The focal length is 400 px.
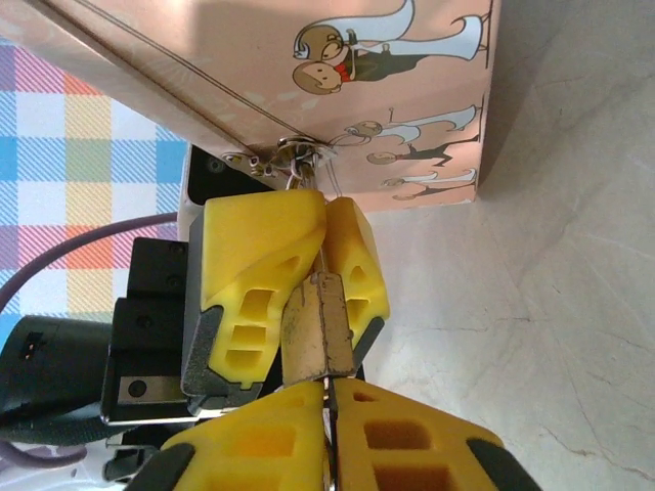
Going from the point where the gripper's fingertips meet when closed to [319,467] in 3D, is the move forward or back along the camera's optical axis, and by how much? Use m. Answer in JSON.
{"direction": "back", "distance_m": 0.035}

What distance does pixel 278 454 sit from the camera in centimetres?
7.2

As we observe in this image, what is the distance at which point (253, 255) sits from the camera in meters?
0.104

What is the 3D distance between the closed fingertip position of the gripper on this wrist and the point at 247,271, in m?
0.037

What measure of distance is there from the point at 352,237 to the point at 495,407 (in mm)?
153

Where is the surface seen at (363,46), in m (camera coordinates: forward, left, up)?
(0.087, -0.009, 0.043)

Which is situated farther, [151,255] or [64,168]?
[64,168]

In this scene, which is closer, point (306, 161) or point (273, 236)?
point (273, 236)

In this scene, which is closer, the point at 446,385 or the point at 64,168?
the point at 446,385

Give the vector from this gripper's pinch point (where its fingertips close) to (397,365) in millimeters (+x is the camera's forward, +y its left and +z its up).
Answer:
(266, -66, -71)

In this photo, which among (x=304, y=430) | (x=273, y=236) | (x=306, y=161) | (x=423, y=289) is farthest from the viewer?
(x=423, y=289)

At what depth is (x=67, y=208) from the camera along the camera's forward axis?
0.798 m

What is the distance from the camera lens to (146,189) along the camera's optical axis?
82.2 cm

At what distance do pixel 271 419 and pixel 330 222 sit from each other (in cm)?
5.4

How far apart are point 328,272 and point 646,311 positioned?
0.336 ft

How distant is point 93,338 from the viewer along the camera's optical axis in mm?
198

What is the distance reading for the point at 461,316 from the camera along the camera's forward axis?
0.797ft

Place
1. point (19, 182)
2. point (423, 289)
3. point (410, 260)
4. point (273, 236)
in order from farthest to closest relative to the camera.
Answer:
point (19, 182) → point (410, 260) → point (423, 289) → point (273, 236)

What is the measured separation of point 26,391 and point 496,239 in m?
0.234

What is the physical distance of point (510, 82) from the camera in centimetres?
19.3

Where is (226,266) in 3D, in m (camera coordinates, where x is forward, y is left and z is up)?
(0.105, 0.025, -0.005)

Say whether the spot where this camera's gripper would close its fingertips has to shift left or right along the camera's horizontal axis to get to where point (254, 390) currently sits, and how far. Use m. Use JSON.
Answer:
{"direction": "left", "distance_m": 0.025}

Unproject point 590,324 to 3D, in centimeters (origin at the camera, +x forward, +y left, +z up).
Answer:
(14.6, -9.8, -2.9)

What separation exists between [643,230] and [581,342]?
0.157 feet

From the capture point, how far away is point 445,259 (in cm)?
26.3

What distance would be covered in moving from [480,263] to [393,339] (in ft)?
0.552

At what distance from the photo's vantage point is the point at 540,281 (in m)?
0.172
